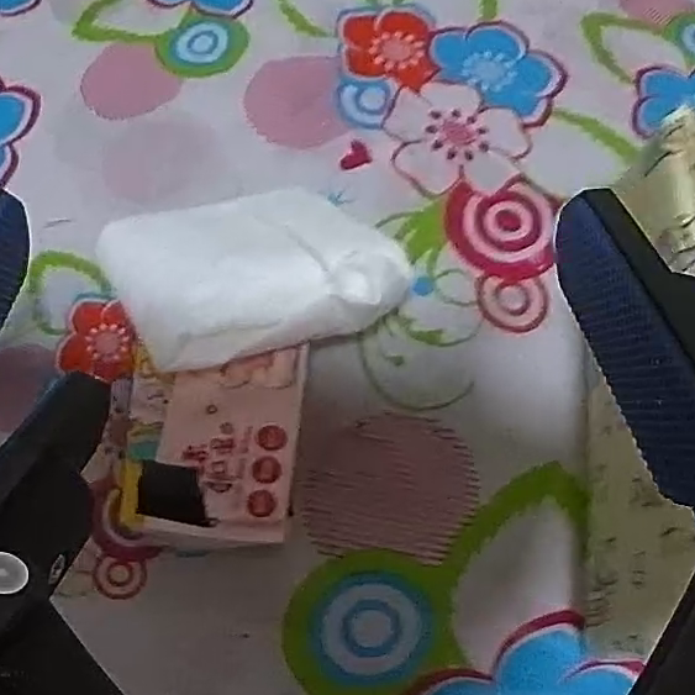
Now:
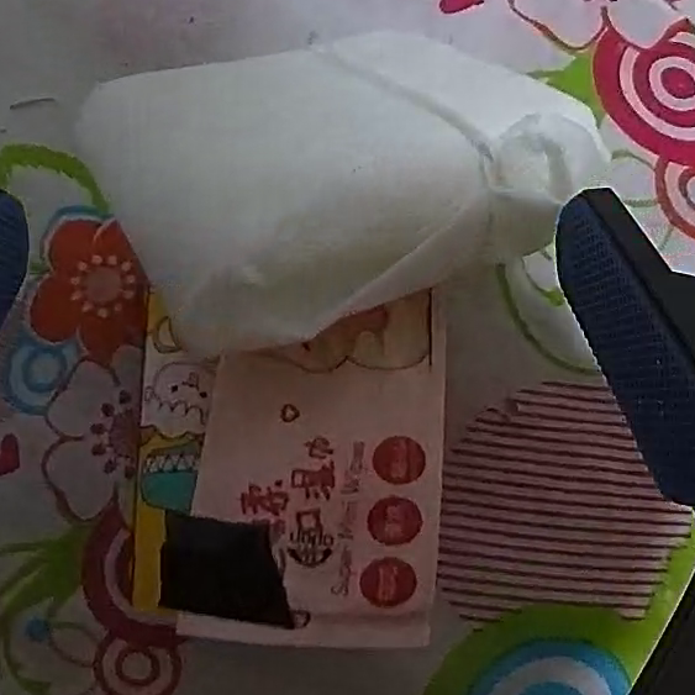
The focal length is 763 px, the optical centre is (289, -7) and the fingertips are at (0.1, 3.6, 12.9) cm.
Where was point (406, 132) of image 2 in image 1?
[284, 257]
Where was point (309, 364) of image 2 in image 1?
[224, 382]
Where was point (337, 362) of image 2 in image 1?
[241, 382]
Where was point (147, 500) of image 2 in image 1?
[130, 460]
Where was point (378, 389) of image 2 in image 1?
[262, 399]
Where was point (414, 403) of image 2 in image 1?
[282, 408]
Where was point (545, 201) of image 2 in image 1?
[365, 303]
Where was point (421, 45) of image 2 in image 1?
[307, 200]
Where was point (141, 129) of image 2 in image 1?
[132, 250]
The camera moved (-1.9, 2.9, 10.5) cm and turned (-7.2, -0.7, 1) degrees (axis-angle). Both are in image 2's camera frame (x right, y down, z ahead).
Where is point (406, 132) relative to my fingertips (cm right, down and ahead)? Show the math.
Same point in image 1: (284, 257)
Lens distortion: small
Without the rotation = (284, 257) rotated by (7.2, 0.7, -1) degrees = (297, 154)
Parallax in x = 297 − 406 = -109 px
Pixels from centre = 297 − 289 = 8 px
Depth = (focal length × move right − pixels from centre × move ahead) ÷ parallax = (763 × (-1.9) − 8 × 10.5) ÷ (-109) = (-1449.7 − 84) ÷ (-109) = -1533.7 ÷ (-109) = 14.1 cm
Right of the camera = (x − centre x) × depth ÷ focal length = (406 − 289) × 14.1 ÷ 763 = 2.2 cm
Down from the camera = (y − centre y) × depth ÷ focal length = (132 − (-7)) × 14.1 ÷ 763 = 2.6 cm
From the fingertips = (right, down, depth) − fingertips = (2.2, 2.6, 14.1) − (0.1, 3.6, 12.9) = (2.1, -1.0, 1.2) cm
Between the fingers? maybe
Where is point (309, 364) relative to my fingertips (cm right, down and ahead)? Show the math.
Same point in image 1: (224, 382)
Lens distortion: too large to triangulate
Depth ≈ 12.0 cm
Right of the camera ≈ 0.3 cm
Down from the camera ≈ 6.4 cm
From the fingertips = (right, down, depth) − fingertips = (0.3, 6.4, 12.0) − (0.1, 3.6, 12.9) = (0.2, 2.8, -0.9) cm
Between the fingers? no
